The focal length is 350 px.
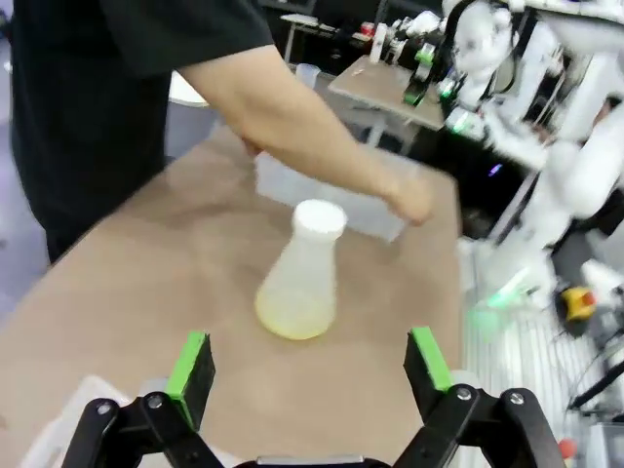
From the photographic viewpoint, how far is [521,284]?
0.732 m

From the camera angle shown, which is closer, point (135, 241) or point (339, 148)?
point (339, 148)

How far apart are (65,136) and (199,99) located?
59.9cm

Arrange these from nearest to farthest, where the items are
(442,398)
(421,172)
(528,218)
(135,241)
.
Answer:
(442,398), (135,241), (528,218), (421,172)

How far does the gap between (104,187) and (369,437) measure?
532 millimetres

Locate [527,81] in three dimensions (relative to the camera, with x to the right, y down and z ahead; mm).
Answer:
(1926, -1413, 2495)

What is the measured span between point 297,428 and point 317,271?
0.175 m

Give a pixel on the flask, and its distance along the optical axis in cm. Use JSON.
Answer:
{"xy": [302, 272], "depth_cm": 37.5}

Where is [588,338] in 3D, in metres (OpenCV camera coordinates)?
(0.756, 0.268, 0.724)

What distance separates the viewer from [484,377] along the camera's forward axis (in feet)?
1.950

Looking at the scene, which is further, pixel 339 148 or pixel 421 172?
pixel 421 172

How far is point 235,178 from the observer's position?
671 mm

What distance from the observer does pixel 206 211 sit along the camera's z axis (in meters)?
0.582

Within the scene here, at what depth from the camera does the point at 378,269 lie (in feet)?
1.852

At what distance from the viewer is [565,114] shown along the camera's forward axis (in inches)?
124.13

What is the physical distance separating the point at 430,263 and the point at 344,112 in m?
3.048

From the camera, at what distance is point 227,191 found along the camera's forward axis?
635 mm

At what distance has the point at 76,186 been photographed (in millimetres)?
467
